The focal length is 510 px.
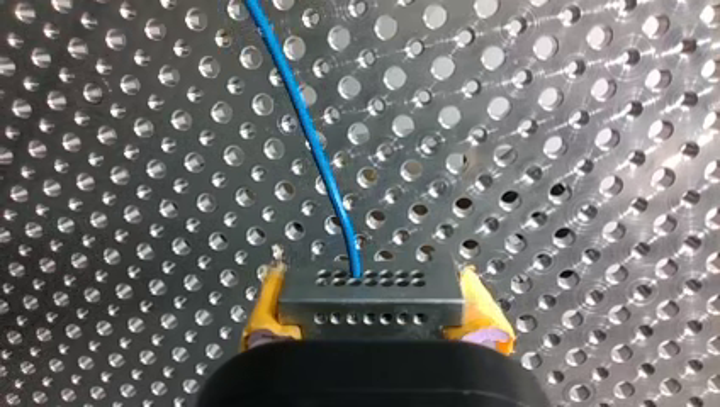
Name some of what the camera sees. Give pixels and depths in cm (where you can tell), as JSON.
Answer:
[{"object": "grey connector", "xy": [374, 307], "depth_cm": 11.2}, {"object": "blue cable", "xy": [315, 144]}]

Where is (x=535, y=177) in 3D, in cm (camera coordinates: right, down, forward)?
(7.4, -1.7, 21.8)

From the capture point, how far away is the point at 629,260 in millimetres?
222

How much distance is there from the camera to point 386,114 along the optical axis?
0.720 ft

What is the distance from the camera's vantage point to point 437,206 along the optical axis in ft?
0.749

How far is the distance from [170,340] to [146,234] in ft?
0.197

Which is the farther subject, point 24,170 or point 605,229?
point 24,170

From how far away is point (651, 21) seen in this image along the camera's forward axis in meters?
0.193

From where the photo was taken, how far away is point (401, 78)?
214 millimetres

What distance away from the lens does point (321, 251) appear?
246 mm

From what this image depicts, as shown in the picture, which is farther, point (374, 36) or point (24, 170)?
point (24, 170)

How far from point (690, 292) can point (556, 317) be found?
0.056 metres

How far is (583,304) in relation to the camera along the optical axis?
0.232 meters

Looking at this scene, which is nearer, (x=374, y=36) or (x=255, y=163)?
(x=374, y=36)

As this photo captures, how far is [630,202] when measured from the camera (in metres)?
0.215

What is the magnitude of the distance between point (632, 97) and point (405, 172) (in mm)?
95

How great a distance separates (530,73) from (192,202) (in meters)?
0.163

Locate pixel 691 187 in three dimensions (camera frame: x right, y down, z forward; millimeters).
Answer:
(134, -12, 209)
